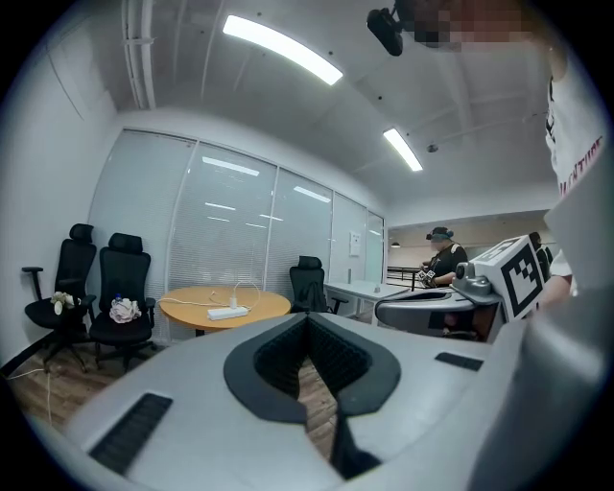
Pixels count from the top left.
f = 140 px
How far does the camera sit from point (215,187)? Use a full sentence.
From where the picture was taken, point (215,187) is about 1.43 meters away.
For the log: distance between point (371,226) and point (215,187)? Use a full sentence.
The vector from point (371,226) to point (215,187) has a length of 3.16 meters.
Is it more than 0.6 meters from the camera to point (224,292)? (yes/no)
Yes.
Between point (371,226) and point (292,195), which is further from where the shot was taken? Use a full sentence.
Given point (292,195) and point (371,226), the farther one from the lens is point (371,226).
Tell me how far into the scene point (270,217) sits, measured from the camera. Use a full sentence.
Relative to the camera, point (270,217) sits at a depth of 1.80 meters.
